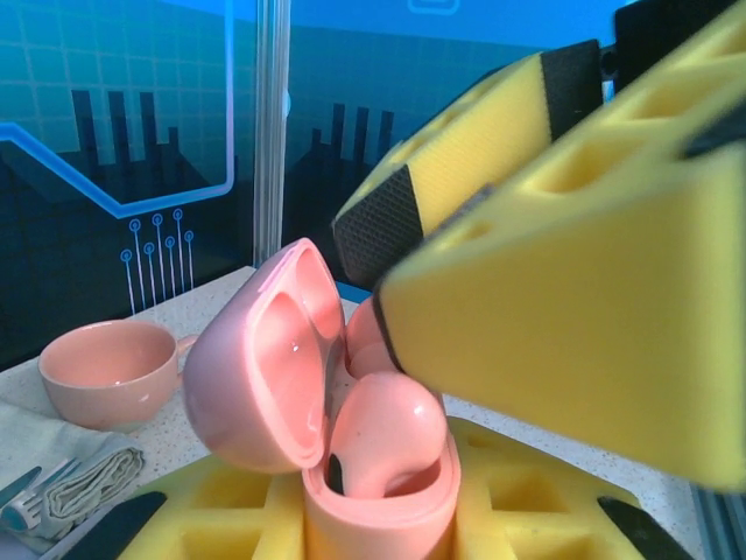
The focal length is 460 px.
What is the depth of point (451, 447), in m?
0.063
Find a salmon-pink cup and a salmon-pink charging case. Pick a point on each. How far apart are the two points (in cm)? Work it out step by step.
Salmon-pink cup: pixel (110, 372), depth ≈ 47.7 cm
Salmon-pink charging case: pixel (265, 368), depth ≈ 5.5 cm
Difference across the image ≈ 28.0 cm
Depth difference = 47.7 - 5.5 = 42.2 cm
Distance = √(difference across the image² + depth difference²) = √(28.0² + 42.2²) = 50.6 cm
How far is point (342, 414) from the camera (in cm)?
6.1
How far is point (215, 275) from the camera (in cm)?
78.6
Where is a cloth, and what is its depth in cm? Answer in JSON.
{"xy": [40, 440], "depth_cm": 38.9}
